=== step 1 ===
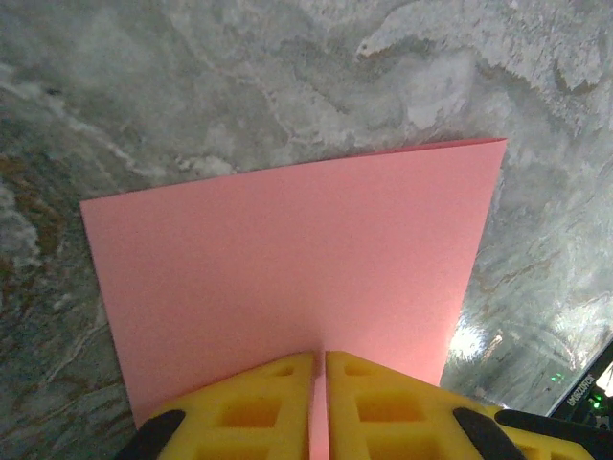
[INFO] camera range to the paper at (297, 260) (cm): 7.7
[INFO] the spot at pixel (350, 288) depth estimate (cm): 9.0
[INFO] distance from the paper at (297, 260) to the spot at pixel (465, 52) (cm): 6.2
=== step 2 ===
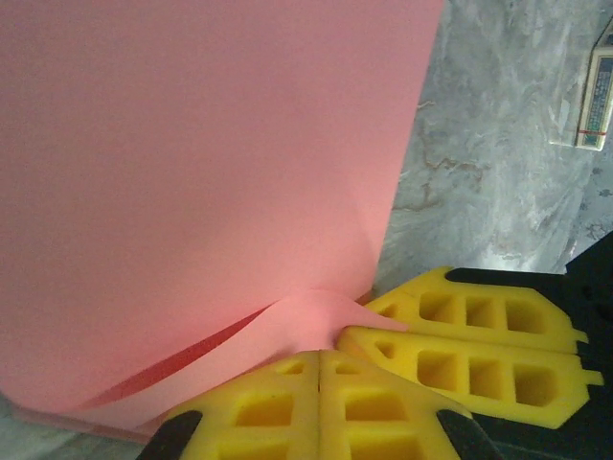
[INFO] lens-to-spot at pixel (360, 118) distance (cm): 9.7
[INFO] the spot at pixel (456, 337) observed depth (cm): 10.5
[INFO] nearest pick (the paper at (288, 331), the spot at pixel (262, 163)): spot at pixel (262, 163)
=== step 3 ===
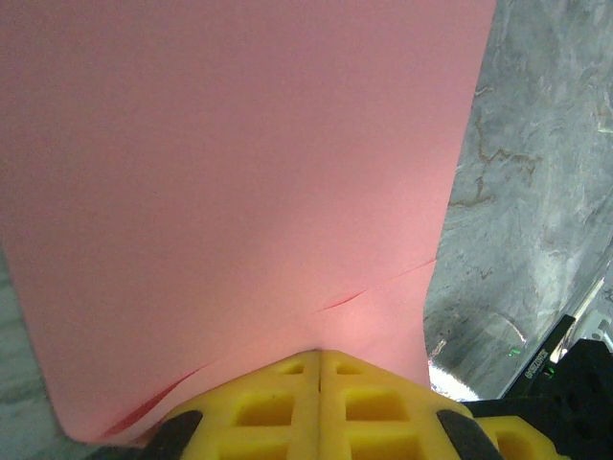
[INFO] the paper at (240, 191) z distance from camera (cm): 6.2
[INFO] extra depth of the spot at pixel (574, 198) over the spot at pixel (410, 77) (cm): 15.6
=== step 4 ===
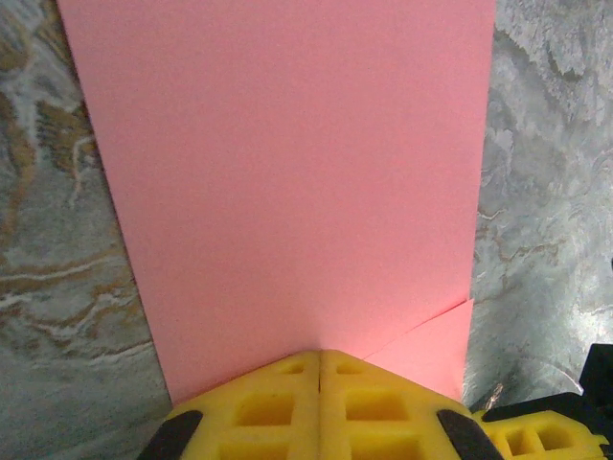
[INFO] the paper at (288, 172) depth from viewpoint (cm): 7.7
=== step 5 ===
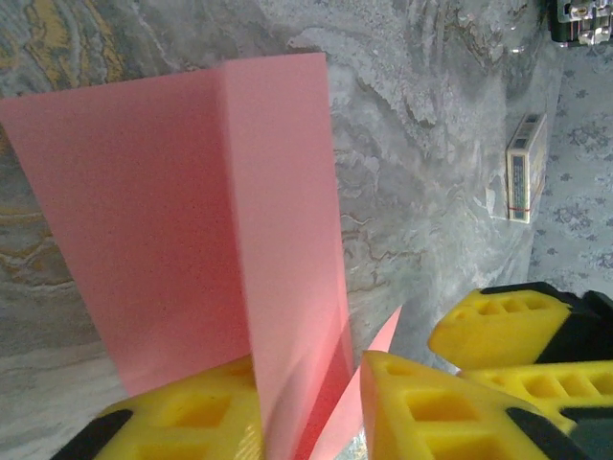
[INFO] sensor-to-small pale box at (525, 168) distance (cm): 33.1
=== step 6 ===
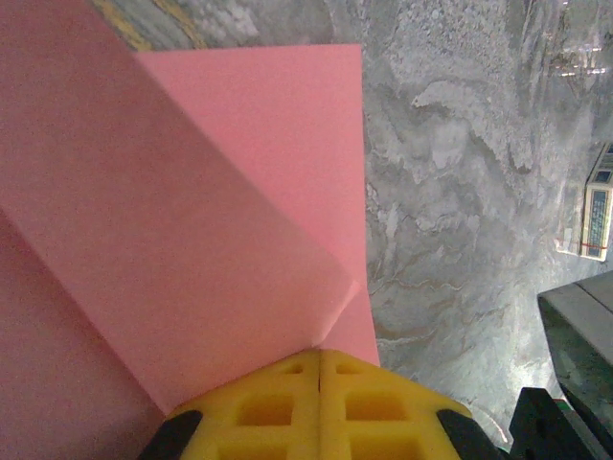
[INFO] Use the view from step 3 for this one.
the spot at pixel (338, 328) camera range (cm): 9.5
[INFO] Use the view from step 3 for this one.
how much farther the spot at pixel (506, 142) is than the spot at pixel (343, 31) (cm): 6.7
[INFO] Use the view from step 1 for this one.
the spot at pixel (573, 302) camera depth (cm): 22.7
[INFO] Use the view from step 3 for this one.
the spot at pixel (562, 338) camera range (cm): 37.1
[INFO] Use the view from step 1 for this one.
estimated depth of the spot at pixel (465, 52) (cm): 8.7
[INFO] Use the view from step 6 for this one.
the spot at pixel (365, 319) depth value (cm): 10.8
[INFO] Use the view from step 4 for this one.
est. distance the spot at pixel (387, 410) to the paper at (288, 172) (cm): 5.0
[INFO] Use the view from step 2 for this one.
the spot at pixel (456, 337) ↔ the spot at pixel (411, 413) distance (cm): 4.8
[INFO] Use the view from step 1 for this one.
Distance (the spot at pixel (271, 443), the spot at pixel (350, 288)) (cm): 4.2
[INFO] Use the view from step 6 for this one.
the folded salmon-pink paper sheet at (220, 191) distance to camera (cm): 6.5
